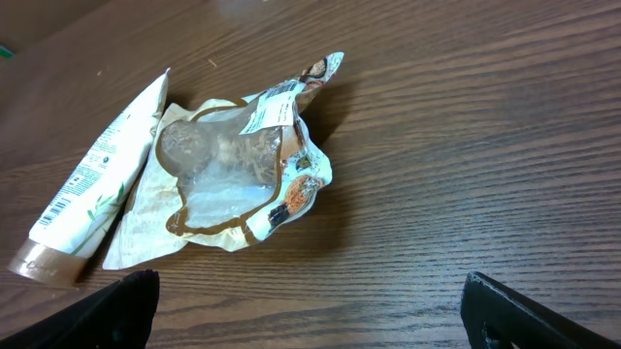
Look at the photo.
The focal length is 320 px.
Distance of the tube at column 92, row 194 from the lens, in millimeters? Approx. 266 millimeters
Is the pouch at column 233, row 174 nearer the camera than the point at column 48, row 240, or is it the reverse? The pouch at column 233, row 174
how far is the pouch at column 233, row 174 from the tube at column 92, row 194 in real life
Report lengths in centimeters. Approx. 14.8 centimeters
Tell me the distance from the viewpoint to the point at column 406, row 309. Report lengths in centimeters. Approx. 15.8 centimeters
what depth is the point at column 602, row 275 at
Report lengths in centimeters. Approx. 13.2 centimeters
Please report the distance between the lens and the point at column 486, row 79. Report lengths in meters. Approx. 0.195 meters
